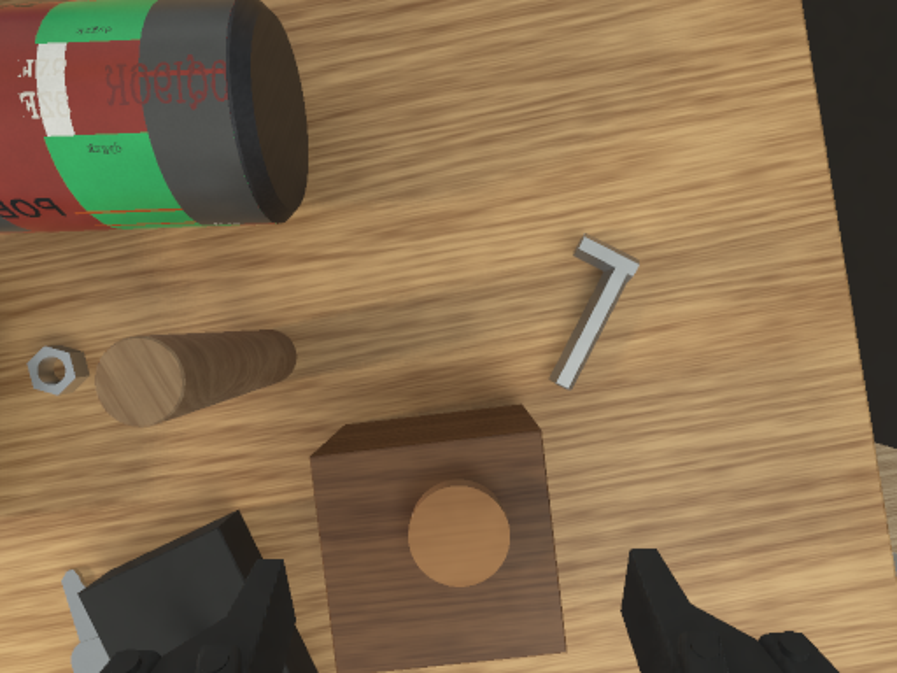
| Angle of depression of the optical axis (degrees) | 88 |
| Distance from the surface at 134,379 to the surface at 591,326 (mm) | 144 |
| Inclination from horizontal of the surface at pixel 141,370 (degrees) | 0 |
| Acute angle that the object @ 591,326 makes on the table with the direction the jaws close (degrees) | 62 |
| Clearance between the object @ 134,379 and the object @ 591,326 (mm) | 94 |
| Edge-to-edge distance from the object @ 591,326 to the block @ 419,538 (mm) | 13 |
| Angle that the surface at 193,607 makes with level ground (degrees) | 0 |
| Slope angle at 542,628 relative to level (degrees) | 0 |
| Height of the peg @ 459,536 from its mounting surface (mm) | 7 |
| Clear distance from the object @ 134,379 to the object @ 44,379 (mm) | 58 |
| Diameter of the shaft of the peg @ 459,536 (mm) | 28 |
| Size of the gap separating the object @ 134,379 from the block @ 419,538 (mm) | 28 |
